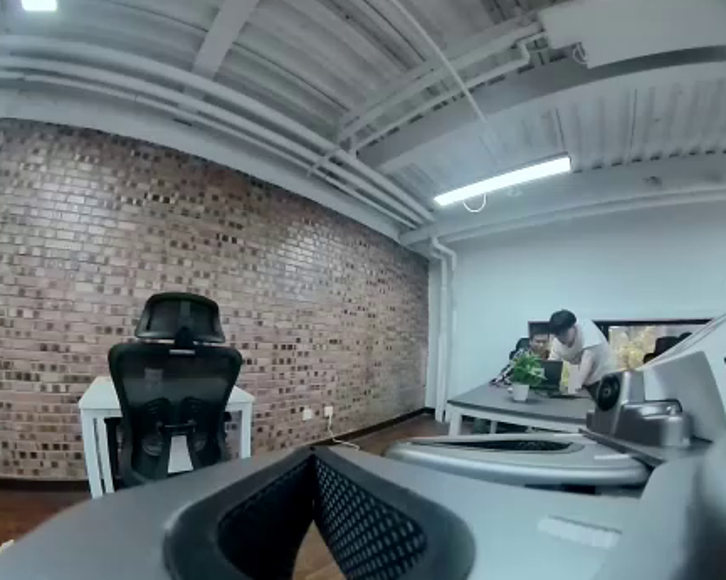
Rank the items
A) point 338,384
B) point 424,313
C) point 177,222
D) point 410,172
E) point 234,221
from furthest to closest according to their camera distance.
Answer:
point 424,313 → point 410,172 → point 338,384 → point 234,221 → point 177,222

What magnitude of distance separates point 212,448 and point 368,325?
203.8cm

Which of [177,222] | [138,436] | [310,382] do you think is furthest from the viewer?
[310,382]

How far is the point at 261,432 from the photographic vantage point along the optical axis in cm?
163.1

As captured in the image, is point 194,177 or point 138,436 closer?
point 138,436

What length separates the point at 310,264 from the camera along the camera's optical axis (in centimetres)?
223.9

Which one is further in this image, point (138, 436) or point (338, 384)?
point (338, 384)

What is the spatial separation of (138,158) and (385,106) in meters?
1.771

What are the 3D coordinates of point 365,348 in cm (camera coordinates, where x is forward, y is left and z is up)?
(264.9, -3.6, -61.9)

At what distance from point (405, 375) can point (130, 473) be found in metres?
3.047

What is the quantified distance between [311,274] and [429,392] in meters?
2.519

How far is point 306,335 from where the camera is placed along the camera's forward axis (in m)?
2.103

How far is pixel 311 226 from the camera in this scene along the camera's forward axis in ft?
7.614

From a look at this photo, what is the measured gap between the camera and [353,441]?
7.467ft

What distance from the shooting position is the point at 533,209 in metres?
2.590

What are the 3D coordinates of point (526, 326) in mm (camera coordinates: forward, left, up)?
(2894, -1994, -389)

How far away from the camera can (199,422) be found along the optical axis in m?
0.817

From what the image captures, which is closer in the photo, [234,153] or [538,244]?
[234,153]

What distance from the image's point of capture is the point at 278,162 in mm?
2104

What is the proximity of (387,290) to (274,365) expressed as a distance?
1.685m

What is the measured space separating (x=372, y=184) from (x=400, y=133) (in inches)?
21.45

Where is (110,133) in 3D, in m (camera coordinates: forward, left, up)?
(1.077, 1.590, 1.149)

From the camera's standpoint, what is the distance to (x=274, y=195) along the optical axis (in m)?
2.055
